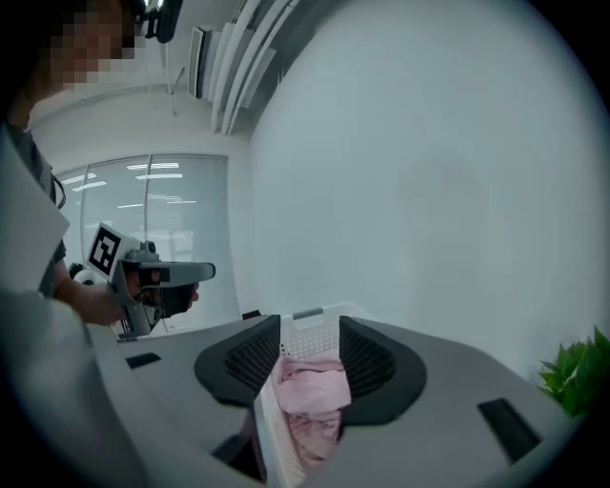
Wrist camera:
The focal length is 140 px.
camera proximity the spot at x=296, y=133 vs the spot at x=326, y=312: The spot at x=326, y=312.
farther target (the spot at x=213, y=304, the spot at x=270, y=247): The spot at x=213, y=304.
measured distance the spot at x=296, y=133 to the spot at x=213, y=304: 210 centimetres.
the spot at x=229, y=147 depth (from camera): 163 centimetres.
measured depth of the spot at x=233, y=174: 170 centimetres.
